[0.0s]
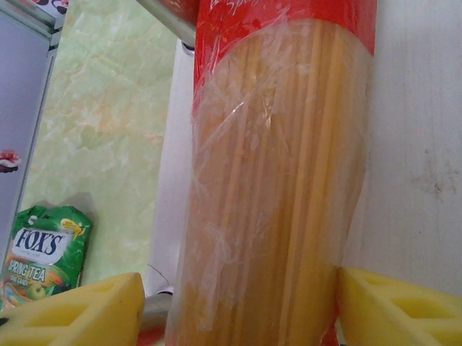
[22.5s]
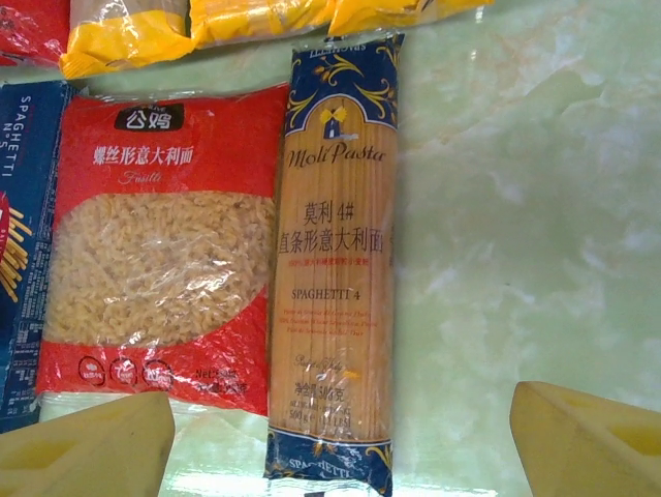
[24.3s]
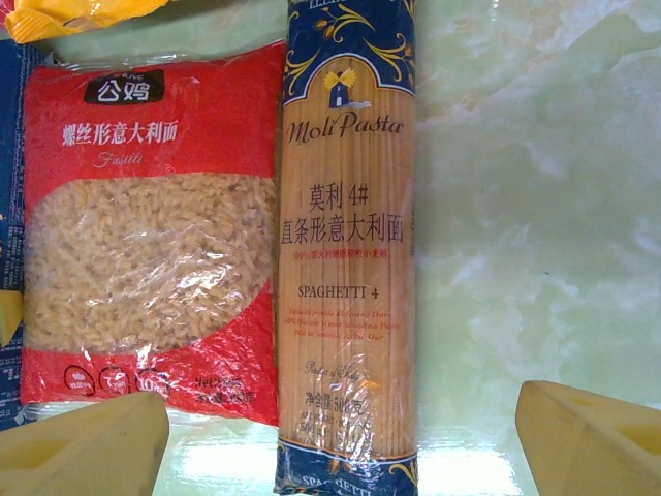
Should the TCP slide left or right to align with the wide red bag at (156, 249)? Left.
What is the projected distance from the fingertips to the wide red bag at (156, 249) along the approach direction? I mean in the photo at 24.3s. 14.0 cm.
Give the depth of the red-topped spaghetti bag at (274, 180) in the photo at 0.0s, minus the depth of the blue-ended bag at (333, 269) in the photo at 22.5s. -15.3 cm.
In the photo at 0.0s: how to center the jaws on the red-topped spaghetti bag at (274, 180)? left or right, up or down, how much Right by 1.1 cm; up by 3.2 cm.
